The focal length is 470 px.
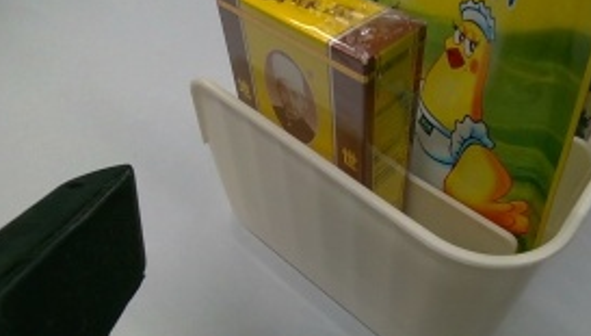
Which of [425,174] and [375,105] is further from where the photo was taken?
[425,174]

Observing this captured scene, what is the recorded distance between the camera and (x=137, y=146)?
0.276 meters

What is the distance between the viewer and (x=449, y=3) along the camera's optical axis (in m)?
0.138

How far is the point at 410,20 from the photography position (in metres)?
0.118

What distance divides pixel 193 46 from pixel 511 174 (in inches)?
10.59

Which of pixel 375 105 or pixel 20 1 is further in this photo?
pixel 20 1

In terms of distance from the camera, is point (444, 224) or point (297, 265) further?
point (297, 265)

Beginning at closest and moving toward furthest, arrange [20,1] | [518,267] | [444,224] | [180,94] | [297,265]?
[518,267], [444,224], [297,265], [180,94], [20,1]

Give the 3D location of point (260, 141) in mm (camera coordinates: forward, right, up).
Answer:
(152, -11, 8)

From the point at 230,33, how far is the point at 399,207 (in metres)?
0.082

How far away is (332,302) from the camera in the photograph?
0.671 feet

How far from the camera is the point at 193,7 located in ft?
1.273

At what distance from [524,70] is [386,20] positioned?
3.9 centimetres

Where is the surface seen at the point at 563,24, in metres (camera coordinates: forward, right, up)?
(0.105, 0.063, 0.034)

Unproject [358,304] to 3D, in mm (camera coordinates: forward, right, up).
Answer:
(177, 24, -51)

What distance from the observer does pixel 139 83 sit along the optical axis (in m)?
0.318

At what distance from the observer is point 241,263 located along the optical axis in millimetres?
220

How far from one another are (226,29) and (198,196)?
0.407 feet

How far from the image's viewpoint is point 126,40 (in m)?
0.355

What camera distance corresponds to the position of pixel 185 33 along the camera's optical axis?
360mm

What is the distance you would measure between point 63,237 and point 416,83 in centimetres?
9.8

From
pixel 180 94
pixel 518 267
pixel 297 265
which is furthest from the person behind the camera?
pixel 180 94

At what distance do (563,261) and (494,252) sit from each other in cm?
8.9
